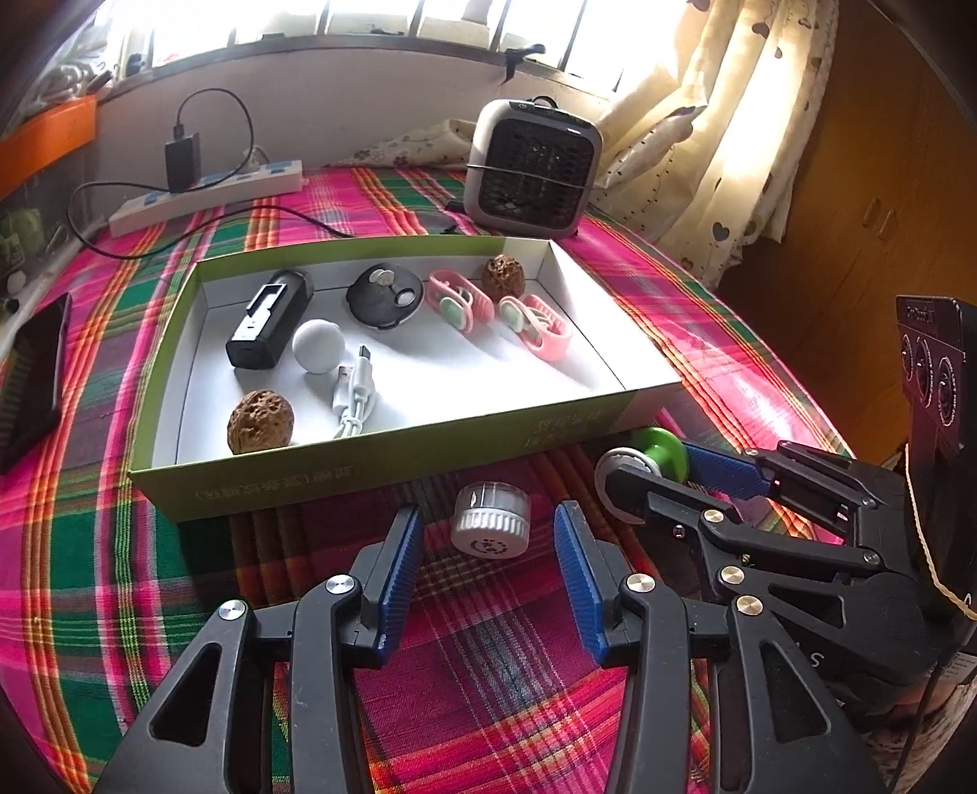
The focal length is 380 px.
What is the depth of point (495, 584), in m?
0.127
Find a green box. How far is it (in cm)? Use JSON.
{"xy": [367, 474], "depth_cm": 12.8}
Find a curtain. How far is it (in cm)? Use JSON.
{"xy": [721, 141], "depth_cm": 50.8}
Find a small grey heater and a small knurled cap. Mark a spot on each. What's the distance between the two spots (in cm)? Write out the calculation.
Small grey heater: pixel (532, 168), depth ≈ 28.3 cm
Small knurled cap: pixel (492, 520), depth ≈ 11.6 cm
Difference across the image ≈ 25.7 cm
Depth difference = 28.3 − 11.6 = 16.7 cm
Straight-line distance = √(difference across the image² + depth difference²) = √(25.7² + 16.7²) = 30.6 cm
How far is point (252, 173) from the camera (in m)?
0.307
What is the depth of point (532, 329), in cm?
20.8
